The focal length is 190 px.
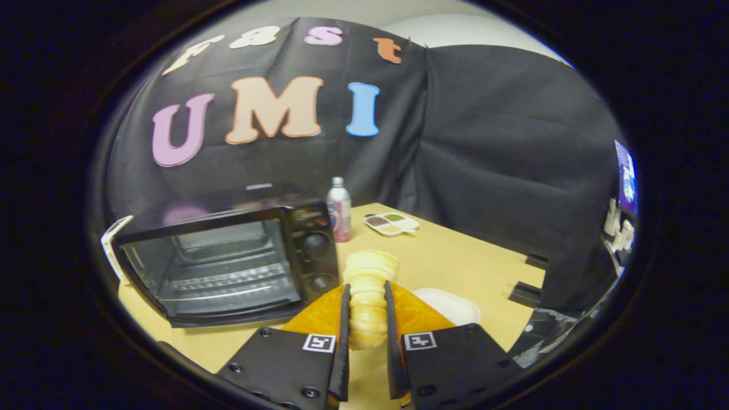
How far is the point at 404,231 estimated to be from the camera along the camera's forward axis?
580 mm

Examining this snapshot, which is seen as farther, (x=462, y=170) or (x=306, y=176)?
(x=462, y=170)

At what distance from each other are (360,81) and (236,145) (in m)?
0.61

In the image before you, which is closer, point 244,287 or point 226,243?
point 244,287

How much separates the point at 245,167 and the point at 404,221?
0.61 meters

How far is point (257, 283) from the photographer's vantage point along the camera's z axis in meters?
0.26

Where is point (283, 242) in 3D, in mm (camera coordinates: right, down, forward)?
(-103, 42, 209)

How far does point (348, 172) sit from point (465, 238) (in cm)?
56.2

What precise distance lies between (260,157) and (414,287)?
25.58 inches

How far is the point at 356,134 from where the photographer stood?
747 mm

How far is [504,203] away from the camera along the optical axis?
716 millimetres

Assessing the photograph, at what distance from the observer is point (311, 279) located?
243 millimetres

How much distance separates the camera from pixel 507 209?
2.316ft

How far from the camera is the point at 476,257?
0.43m

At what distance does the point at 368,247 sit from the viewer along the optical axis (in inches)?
19.92

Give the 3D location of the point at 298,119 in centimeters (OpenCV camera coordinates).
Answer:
(-26.2, -39.4, 57.8)

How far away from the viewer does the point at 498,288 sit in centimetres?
28.9

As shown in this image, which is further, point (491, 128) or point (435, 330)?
point (491, 128)

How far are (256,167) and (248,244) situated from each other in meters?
0.34

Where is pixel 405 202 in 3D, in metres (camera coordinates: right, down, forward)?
(0.218, -0.067, 1.093)

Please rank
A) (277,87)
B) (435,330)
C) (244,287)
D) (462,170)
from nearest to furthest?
(435,330) → (244,287) → (277,87) → (462,170)

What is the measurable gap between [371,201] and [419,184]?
1.125 feet

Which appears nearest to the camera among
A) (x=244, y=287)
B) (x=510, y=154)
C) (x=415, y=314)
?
(x=415, y=314)
